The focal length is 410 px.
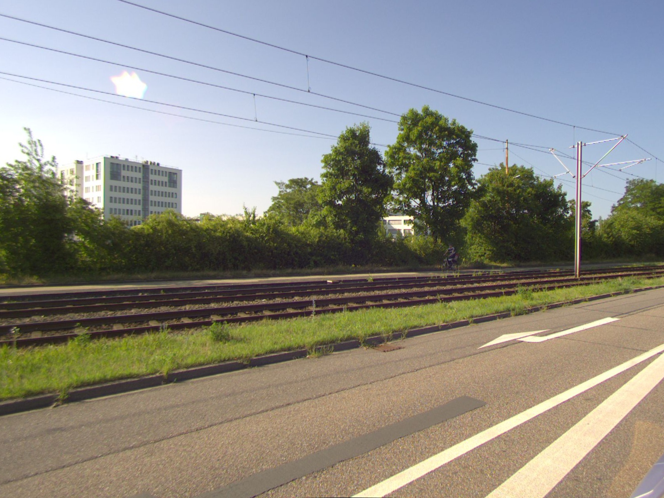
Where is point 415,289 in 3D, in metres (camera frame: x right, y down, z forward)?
(3.18, 1.46, 15.54)

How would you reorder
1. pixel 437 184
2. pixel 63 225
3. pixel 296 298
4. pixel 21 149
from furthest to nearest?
1. pixel 437 184
2. pixel 63 225
3. pixel 21 149
4. pixel 296 298

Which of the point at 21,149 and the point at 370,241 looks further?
the point at 370,241

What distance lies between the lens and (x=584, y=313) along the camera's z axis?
30.9ft

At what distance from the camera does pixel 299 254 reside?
24.2 meters

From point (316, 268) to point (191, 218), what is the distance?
292 inches

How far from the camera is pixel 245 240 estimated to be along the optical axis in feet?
73.5

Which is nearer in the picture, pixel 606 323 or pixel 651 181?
pixel 606 323

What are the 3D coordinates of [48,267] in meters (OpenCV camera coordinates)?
(-11.74, 0.73, 17.66)

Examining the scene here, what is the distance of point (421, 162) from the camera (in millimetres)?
28769

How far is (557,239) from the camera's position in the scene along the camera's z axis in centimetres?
4052

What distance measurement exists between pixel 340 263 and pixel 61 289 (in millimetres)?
15173

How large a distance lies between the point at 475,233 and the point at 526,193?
582 centimetres

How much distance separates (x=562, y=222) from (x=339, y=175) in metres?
26.7

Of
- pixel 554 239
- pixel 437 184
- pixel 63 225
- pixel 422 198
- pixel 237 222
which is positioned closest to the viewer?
pixel 63 225

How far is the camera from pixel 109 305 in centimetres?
1064

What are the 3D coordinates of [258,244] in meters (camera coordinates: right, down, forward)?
(-4.00, -0.25, 22.80)

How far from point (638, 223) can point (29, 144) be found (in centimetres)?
6274

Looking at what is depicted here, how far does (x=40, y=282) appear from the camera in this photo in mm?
16819

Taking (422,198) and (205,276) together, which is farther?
(422,198)

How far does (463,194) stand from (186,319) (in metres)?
27.6

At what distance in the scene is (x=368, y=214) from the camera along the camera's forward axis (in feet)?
88.2

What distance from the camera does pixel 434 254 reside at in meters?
31.0
